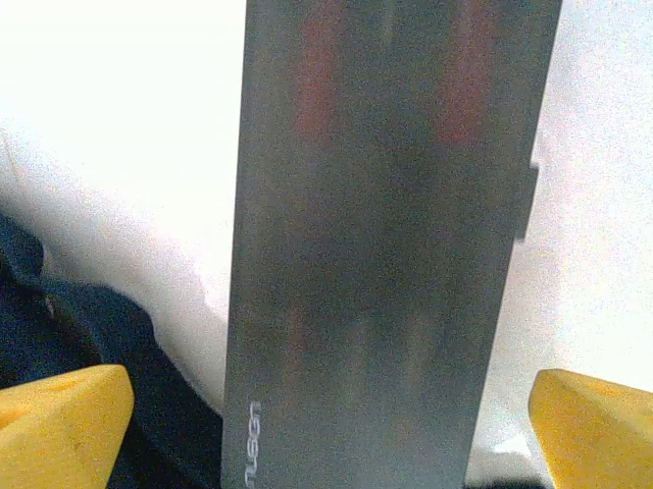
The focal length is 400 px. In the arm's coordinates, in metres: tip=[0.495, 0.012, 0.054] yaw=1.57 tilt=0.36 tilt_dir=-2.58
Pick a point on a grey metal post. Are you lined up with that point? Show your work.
Grey metal post: pixel (379, 254)
Going straight down, the gripper lands at: (336, 371)
Gap right in the picture ≈ 0.010 m
Gap up in the picture ≈ 0.031 m
Picture right, in the arm's axes = (cos(yaw), sin(yaw)) = (cos(1.57), sin(1.57)) = (0.001, 1.000)
Picture up, in the arm's axes = (-sin(yaw), cos(yaw)) = (-1.000, 0.001)
Move = gap right * picture right + gap up * picture up = 0.010 * (0.001, 1.000) + 0.031 * (-1.000, 0.001) = (-0.031, 0.010) m
Target = tip + move = (0.495, 0.012) + (-0.031, 0.010) = (0.464, 0.022) m
Length of the move = sqrt((-0.031)^2 + 0.010^2) = 0.033 m
Lined up (within 0.02 m)? 0.033 >= 0.02, so no
